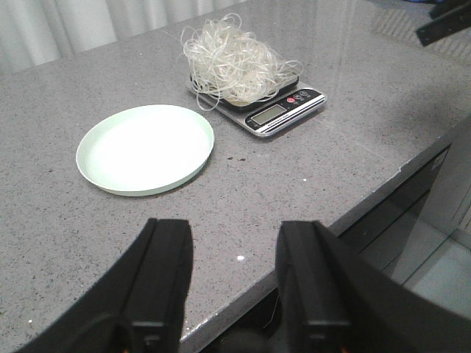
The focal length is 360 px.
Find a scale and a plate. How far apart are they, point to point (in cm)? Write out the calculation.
Scale: at (263, 119), depth ≈ 51.8 cm
Plate: at (146, 150), depth ≈ 50.2 cm
Gap in the image plane ≈ 17.1 cm
Depth gap = 51.8 − 50.2 = 1.6 cm
Distance = √(gap in the image plane² + depth gap²) = √(17.1² + 1.6²) = 17.2 cm
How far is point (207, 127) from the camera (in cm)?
51.2
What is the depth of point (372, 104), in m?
0.575
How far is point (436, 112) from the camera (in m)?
0.551
